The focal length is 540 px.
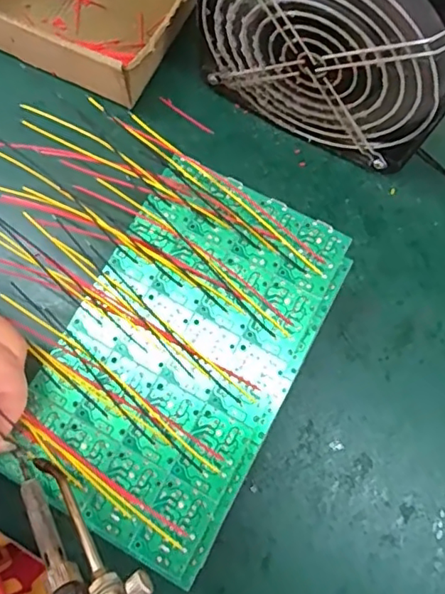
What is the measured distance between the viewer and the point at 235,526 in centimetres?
31.7

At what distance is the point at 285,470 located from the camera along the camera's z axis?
0.324 m

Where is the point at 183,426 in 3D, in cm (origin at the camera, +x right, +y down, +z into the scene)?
(-1.9, 6.0, 25.9)

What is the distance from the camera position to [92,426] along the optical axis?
0.846ft

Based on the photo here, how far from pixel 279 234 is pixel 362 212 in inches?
4.22

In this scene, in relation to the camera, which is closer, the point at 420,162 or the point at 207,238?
the point at 207,238

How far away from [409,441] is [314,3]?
0.247 m

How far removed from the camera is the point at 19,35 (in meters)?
0.340

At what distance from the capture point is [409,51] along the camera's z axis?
0.251m

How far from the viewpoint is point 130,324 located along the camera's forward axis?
10.59 inches

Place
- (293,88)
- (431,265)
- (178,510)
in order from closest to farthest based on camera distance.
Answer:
(178,510) < (293,88) < (431,265)

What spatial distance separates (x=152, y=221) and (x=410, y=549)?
0.758ft

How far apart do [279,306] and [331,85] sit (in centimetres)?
13.4

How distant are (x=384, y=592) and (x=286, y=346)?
0.157 metres

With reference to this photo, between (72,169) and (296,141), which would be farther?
(296,141)

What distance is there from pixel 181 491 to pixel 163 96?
0.850 ft

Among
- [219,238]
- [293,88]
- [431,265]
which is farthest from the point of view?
[431,265]

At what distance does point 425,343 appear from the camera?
343 millimetres

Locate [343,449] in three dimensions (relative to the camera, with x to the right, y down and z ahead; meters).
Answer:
(0.071, 0.088, 0.328)

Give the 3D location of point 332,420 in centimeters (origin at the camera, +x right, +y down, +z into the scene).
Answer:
(6.5, 7.2, 33.2)

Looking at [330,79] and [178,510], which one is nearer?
[178,510]

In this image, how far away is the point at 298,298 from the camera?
0.270 meters

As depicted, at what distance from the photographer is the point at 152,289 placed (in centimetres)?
27.2
